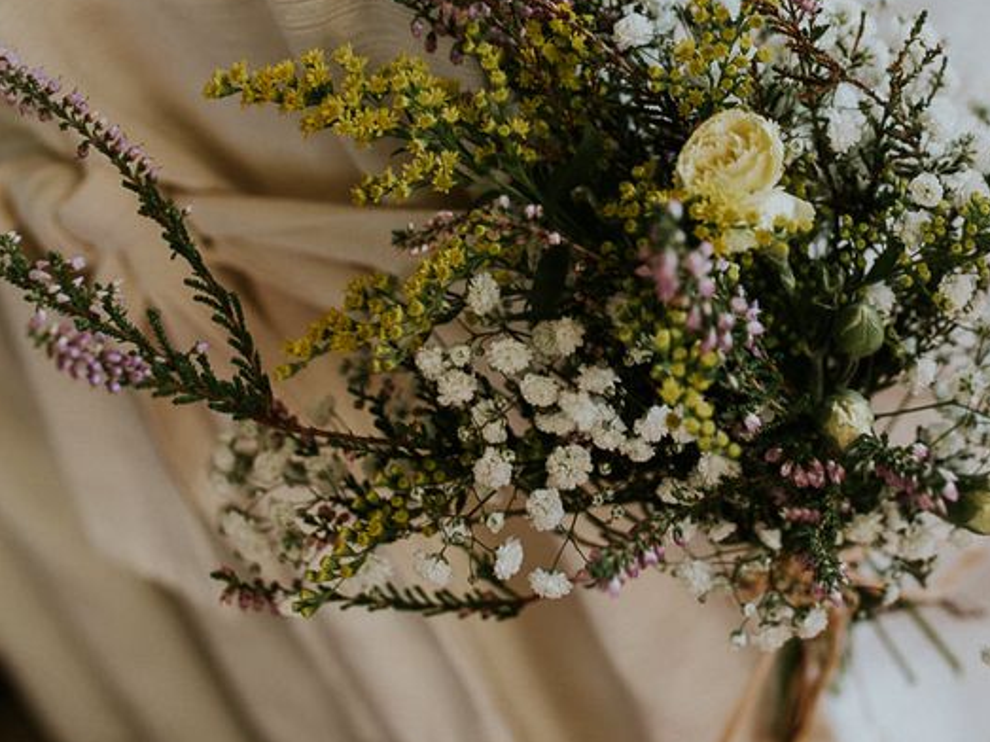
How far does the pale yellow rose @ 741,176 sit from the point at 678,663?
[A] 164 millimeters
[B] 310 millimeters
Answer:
B
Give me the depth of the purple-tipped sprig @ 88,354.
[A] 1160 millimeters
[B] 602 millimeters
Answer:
B
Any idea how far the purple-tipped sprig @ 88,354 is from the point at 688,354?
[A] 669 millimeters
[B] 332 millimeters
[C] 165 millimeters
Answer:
C
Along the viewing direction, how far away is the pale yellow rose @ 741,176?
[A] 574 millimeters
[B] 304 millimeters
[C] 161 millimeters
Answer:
A
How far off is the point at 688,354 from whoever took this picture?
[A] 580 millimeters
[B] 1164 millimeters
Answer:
A
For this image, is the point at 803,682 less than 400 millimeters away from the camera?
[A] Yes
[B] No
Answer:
B
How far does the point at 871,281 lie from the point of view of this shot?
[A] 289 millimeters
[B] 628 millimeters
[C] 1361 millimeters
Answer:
B
